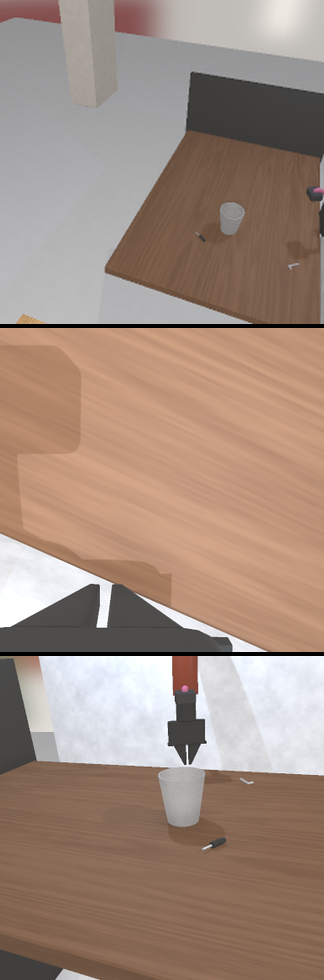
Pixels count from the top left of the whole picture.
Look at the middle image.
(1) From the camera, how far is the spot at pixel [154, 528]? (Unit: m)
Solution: 0.170 meters
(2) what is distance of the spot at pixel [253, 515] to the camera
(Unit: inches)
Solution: 6.9 inches
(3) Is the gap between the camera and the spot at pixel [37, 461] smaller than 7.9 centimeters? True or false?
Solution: False
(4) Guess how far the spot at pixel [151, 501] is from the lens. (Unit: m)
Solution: 0.168 meters
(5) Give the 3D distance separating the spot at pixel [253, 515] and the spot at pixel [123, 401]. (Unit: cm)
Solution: 9.5 centimeters
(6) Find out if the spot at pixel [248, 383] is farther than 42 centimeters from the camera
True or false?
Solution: False
